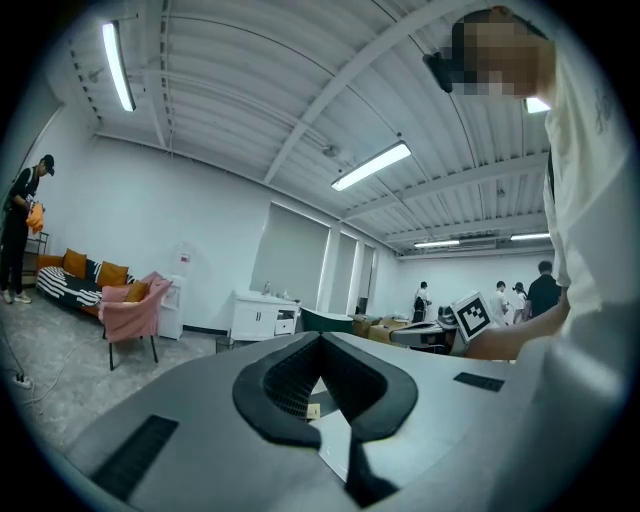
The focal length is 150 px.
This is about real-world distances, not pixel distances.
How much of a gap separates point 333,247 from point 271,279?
1.657m

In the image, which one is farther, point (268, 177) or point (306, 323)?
point (306, 323)

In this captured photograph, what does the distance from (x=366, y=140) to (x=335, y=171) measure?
0.764m

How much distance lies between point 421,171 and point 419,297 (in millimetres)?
3471

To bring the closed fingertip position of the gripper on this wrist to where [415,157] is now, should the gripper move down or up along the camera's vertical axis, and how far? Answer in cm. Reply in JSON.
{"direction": "up", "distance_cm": 137.7}

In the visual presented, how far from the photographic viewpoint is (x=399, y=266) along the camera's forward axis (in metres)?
5.097

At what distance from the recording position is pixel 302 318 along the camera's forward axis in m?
2.738

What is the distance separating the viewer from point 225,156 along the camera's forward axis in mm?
2070

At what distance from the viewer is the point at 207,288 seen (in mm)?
2069

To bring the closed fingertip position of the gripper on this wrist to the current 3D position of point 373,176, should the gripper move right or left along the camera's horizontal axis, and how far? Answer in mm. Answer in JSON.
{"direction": "right", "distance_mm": 737}

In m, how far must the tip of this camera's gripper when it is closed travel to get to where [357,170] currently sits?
2.021

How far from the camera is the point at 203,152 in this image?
72.89 inches

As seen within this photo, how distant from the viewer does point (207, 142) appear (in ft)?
5.763

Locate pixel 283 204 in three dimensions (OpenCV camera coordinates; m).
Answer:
(-0.769, -1.057, 2.958)

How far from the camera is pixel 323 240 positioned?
3567 mm

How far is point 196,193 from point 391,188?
3356 millimetres

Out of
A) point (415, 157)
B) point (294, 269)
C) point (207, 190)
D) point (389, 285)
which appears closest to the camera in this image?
point (415, 157)

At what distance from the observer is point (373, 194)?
266.4cm

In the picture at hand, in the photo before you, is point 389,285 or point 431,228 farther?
point 389,285

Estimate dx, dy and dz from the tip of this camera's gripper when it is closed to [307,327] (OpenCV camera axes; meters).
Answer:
(-0.259, 1.293, 2.544)

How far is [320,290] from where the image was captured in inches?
136.35

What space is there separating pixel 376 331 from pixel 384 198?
2644mm

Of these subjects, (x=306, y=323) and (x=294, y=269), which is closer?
(x=306, y=323)

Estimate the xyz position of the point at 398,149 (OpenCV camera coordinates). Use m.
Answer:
(0.805, -1.106, 1.270)

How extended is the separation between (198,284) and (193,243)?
66.0 cm

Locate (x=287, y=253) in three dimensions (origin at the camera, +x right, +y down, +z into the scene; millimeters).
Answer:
(-679, -46, 3014)

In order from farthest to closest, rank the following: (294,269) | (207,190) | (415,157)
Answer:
(294,269) > (207,190) > (415,157)
